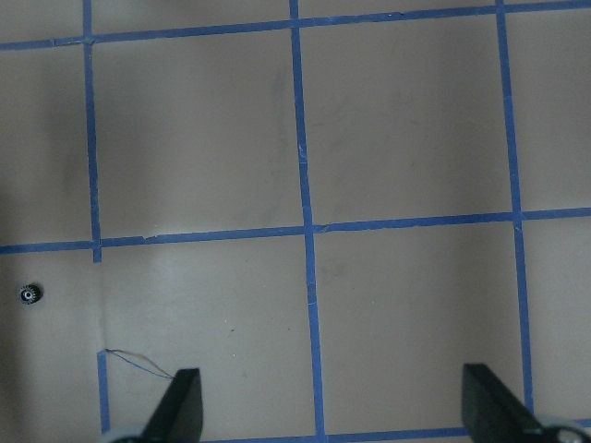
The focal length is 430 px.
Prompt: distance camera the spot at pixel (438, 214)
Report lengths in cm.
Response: 49.1

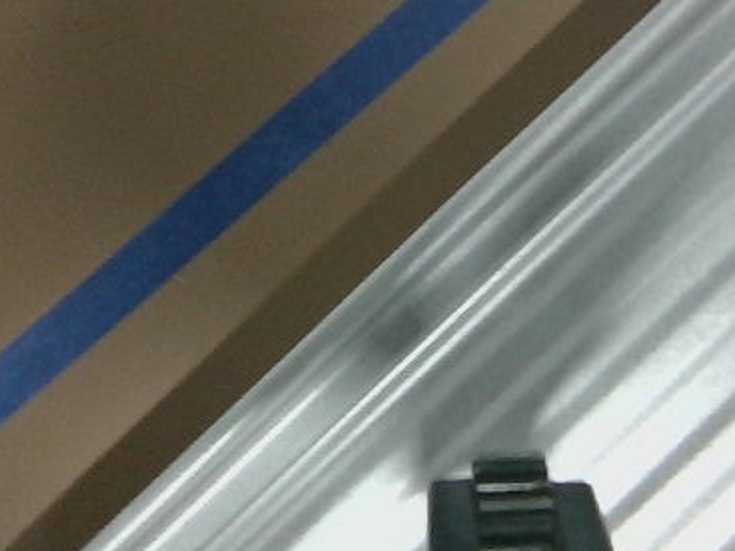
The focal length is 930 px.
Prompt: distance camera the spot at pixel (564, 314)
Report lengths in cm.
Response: 17.2

